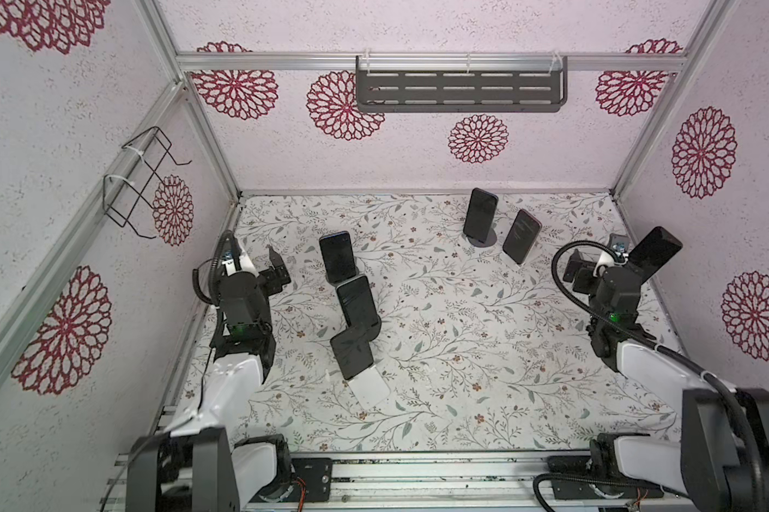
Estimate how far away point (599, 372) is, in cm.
89.0
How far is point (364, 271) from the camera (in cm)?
105.7
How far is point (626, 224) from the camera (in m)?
1.234
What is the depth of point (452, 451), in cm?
78.7
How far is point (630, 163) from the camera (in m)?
1.188
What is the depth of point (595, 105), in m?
1.069
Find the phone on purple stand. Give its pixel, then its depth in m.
(337, 260), 0.946 m
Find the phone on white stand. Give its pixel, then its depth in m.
(354, 353), 0.949 m
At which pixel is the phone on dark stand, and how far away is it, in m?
(358, 290), 0.834 m
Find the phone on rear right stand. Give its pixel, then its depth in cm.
(525, 227), 98.5 cm
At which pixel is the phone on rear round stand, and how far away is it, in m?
(481, 208), 1.031 m
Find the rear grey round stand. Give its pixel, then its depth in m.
(490, 238), 1.149 m
